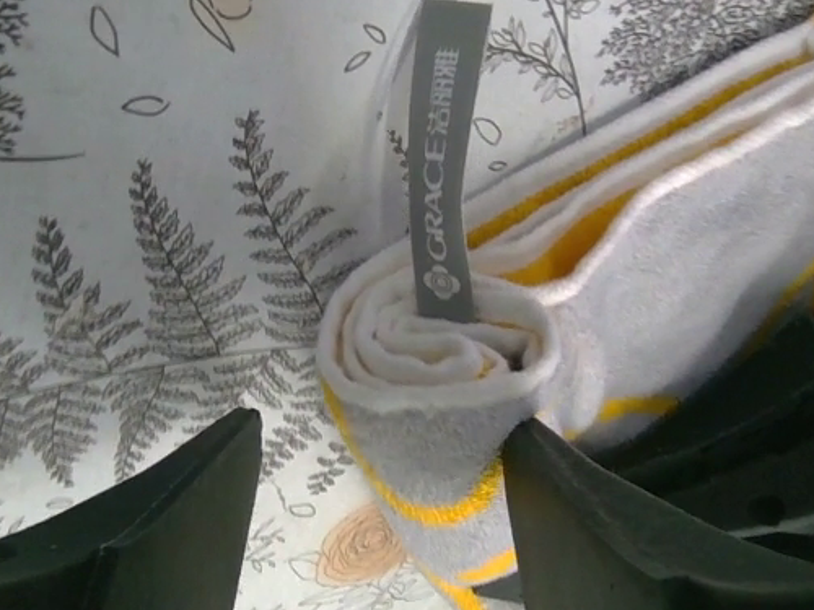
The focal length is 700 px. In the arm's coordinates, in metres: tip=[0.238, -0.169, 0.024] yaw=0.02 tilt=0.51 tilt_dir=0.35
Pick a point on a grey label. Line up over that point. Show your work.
Grey label: at (453, 23)
Where the gripper would land: (380, 424)
Offset right in the picture: about 0.026 m
Offset up in the picture: about 0.072 m
Picture right, in the arm's axes = (cos(yaw), sin(yaw)) = (cos(0.02), sin(0.02)) = (1.000, 0.020)
Picture up, in the arm's axes = (-sin(yaw), cos(yaw)) = (-0.020, 1.000)
Move = offset right * picture right + offset up * picture up = 0.026 * (1.000, 0.020) + 0.072 * (-0.020, 1.000) = (0.025, 0.073) m
Target = tip + move = (0.238, -0.169) + (0.025, 0.073) = (0.263, -0.096) m
Distance to move = sqrt(0.025^2 + 0.073^2) = 0.077 m
Lined up before moving (within 0.02 m)? 0.077 >= 0.02, so no
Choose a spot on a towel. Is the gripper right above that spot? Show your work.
Towel: at (689, 226)
Where the gripper would land: (380, 424)
Offset right in the picture: about 0.083 m
Offset up in the picture: about 0.023 m
Picture right, in the arm's axes = (cos(yaw), sin(yaw)) = (cos(0.02), sin(0.02)) = (1.000, 0.020)
Picture up, in the arm's axes = (-sin(yaw), cos(yaw)) = (-0.020, 1.000)
Move = offset right * picture right + offset up * picture up = 0.083 * (1.000, 0.020) + 0.023 * (-0.020, 1.000) = (0.083, 0.025) m
Target = tip + move = (0.238, -0.169) + (0.083, 0.025) = (0.321, -0.144) m
Distance to move = sqrt(0.083^2 + 0.025^2) = 0.087 m
Lined up (within 0.02 m)? 0.087 >= 0.02, so no
